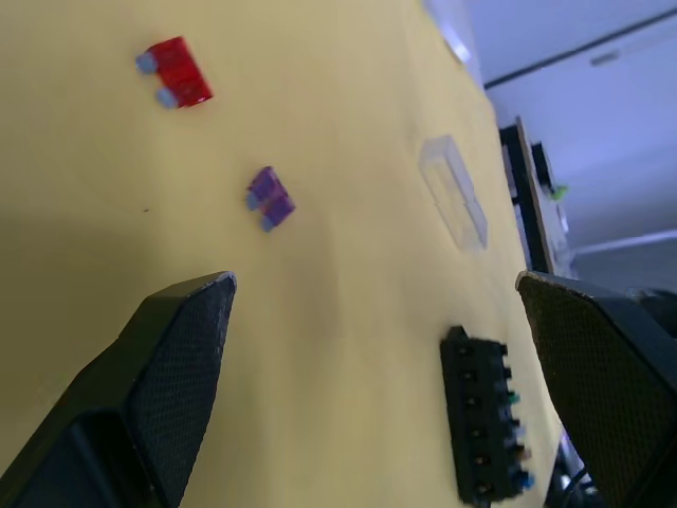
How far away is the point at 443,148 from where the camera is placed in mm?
313

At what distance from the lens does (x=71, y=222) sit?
95 millimetres

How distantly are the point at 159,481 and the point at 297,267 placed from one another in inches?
4.13

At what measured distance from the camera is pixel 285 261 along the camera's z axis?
0.156 meters

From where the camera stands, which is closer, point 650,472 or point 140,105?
point 650,472

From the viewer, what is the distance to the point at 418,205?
303 mm

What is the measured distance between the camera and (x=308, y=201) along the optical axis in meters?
0.180

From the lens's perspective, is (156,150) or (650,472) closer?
(650,472)

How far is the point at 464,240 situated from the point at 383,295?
0.164 meters

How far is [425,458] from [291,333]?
12.7 cm

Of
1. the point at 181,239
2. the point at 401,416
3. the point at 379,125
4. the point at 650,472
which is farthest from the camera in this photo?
the point at 379,125

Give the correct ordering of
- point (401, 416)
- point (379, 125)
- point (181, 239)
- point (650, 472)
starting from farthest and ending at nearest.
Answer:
point (379, 125) > point (401, 416) > point (181, 239) > point (650, 472)

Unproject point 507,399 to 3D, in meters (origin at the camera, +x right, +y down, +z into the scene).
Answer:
(0.102, 0.089, 0.249)

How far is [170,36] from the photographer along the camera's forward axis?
13.7cm

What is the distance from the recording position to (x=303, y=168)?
183 mm

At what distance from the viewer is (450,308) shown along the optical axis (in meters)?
0.305

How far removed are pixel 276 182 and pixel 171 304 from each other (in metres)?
0.085

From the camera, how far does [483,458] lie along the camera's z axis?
231mm

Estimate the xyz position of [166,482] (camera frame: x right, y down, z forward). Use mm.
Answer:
(-27, 36, 64)

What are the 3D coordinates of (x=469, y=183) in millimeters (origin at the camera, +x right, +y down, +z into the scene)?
(111, -59, 353)

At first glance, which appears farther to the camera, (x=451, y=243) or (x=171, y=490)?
(x=451, y=243)

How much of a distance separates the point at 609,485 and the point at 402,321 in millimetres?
168

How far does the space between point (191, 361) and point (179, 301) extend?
0.037ft
